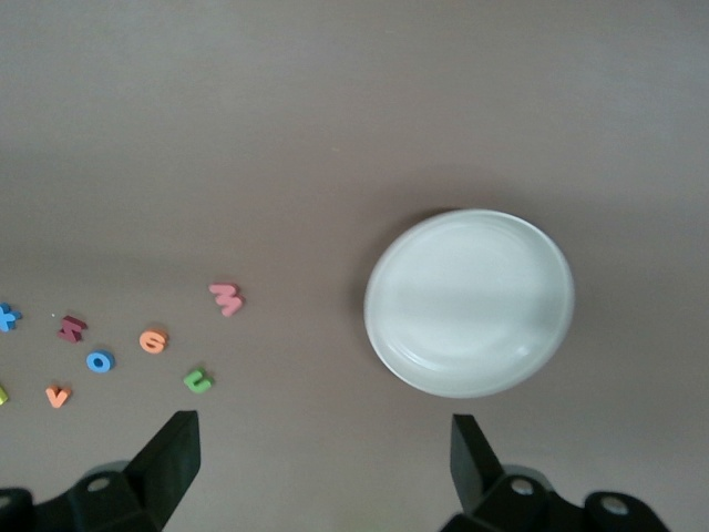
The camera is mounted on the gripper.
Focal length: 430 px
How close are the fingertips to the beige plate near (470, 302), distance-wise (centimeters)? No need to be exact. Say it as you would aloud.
thirty centimetres
